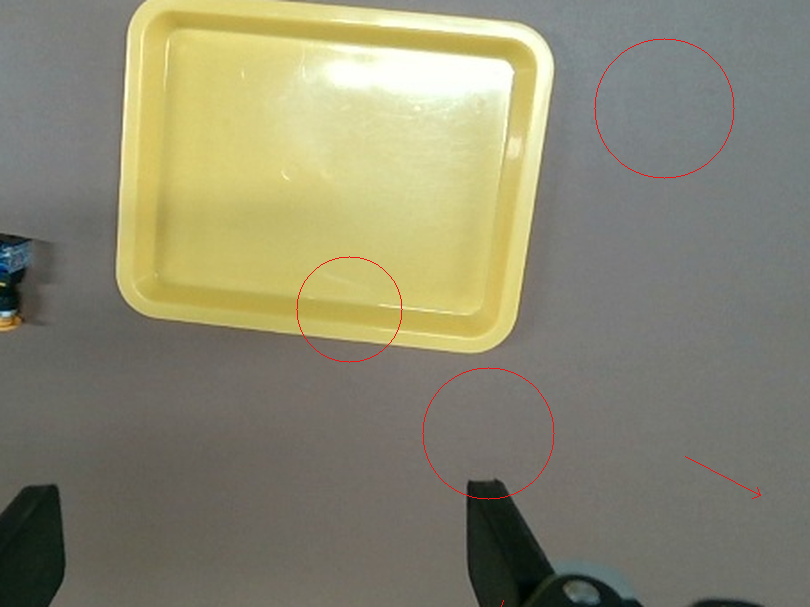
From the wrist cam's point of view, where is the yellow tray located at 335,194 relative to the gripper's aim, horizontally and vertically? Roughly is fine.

right 36 mm, then up 52 mm

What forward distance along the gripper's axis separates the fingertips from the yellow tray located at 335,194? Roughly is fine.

approximately 423 mm

